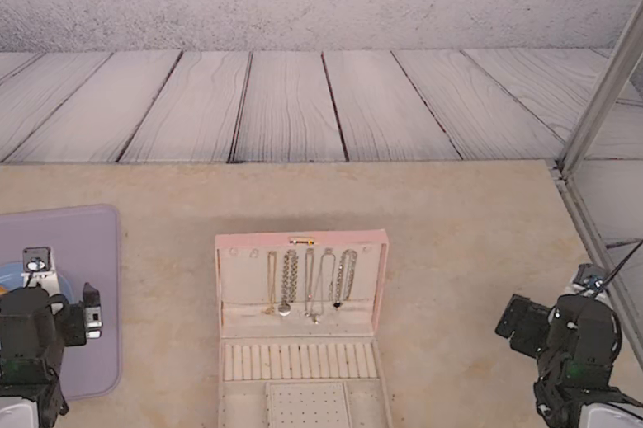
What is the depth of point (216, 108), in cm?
116.5
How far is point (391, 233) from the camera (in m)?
1.03
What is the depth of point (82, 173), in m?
1.24
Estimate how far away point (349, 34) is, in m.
1.05
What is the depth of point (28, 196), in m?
1.21
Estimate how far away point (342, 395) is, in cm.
84.7
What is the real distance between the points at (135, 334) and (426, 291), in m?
0.49
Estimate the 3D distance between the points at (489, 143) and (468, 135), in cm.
5.1
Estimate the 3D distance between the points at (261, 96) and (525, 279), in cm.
56.0
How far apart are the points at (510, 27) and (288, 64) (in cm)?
37.5
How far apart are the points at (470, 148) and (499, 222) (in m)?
0.18
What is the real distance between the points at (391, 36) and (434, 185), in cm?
31.0
